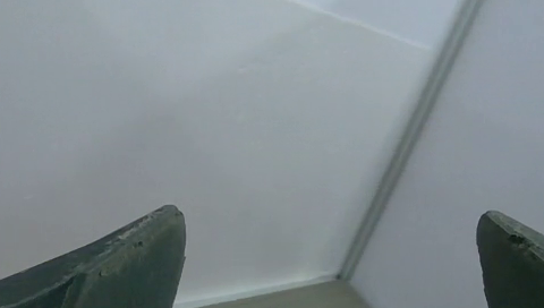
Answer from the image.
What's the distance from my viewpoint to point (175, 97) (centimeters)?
72.9 centimeters
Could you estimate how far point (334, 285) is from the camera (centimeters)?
112.3 centimeters
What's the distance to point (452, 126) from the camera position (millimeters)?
972 millimeters
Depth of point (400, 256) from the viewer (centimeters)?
106.2 centimeters
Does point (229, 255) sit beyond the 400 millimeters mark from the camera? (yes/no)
yes
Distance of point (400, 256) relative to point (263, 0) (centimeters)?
63.8 centimeters
